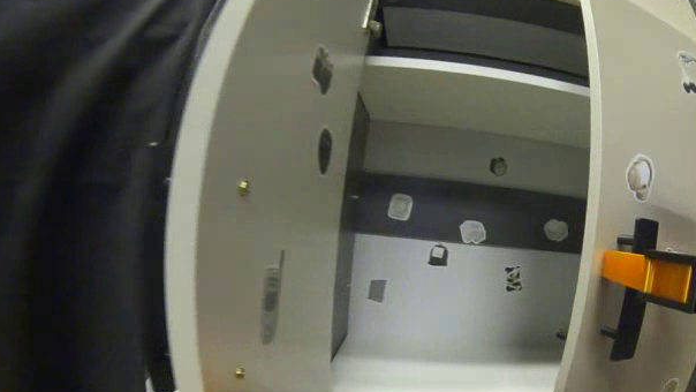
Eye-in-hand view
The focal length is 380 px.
**Could you estimate how far the black handle is from the camera? Reply in plain English. Answer 'null' if you can't see it.**
The depth of the black handle is 8.2 in.

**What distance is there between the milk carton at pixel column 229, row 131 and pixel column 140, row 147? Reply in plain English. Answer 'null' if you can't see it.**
null

**Tell me how far into the scene pixel column 254, row 272 sits, measured from the camera. Reply in plain English.**
The distance from the camera to pixel column 254, row 272 is 7.0 in.

